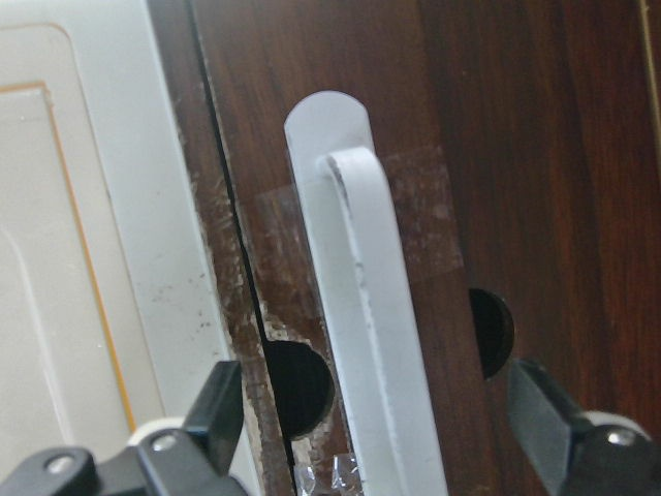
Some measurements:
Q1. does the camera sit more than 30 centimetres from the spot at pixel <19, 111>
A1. no

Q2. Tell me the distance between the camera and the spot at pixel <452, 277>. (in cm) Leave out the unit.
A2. 18.2

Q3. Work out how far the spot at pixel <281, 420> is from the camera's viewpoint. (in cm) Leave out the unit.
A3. 18.0

